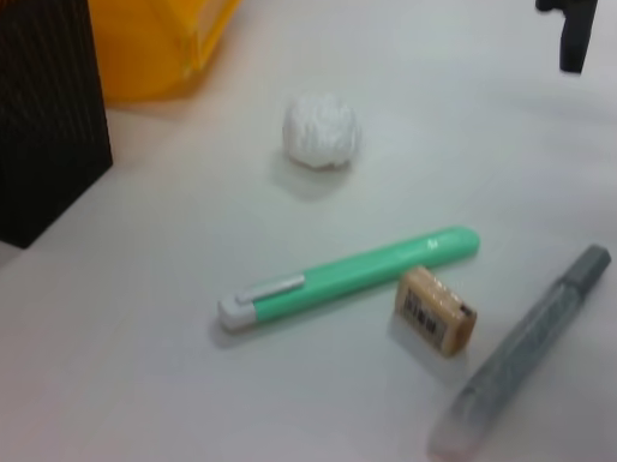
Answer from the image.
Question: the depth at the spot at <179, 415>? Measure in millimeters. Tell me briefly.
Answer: The distance between the lens and the spot at <179, 415> is 272 millimeters.

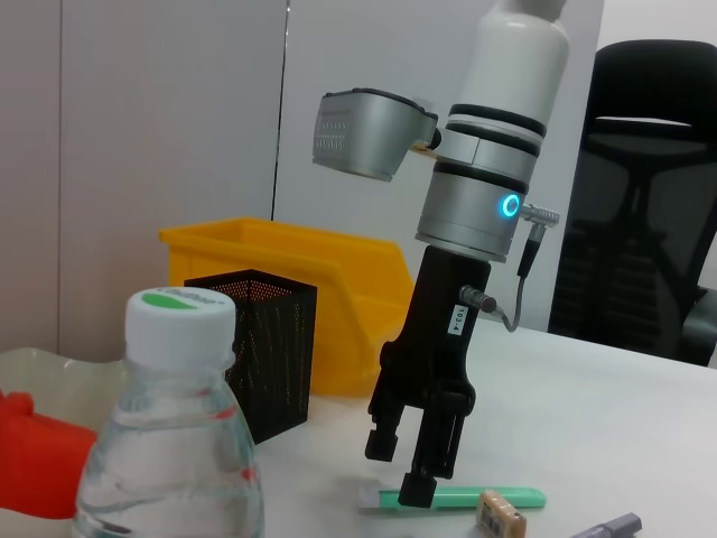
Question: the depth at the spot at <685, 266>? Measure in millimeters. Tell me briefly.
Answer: The distance between the lens and the spot at <685, 266> is 1581 millimeters.

